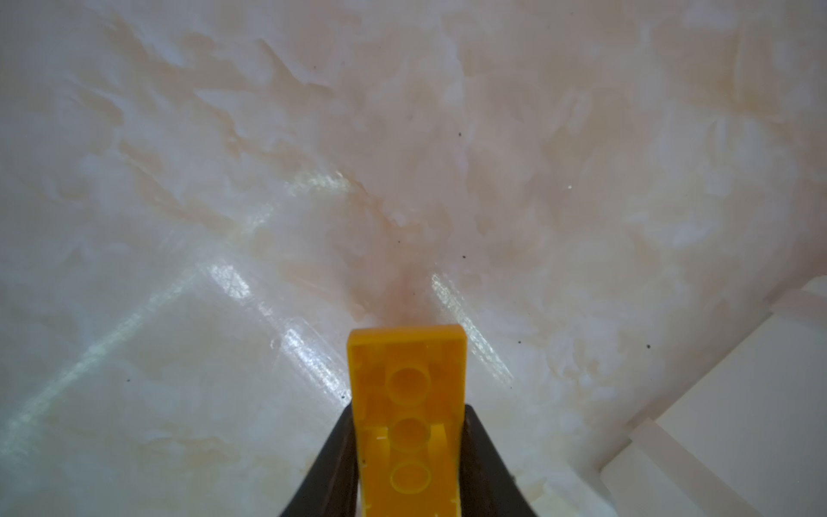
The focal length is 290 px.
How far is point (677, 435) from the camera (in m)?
0.14
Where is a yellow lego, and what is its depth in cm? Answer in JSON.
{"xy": [406, 365], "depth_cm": 7.7}
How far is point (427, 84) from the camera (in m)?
0.11
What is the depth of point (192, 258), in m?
0.11
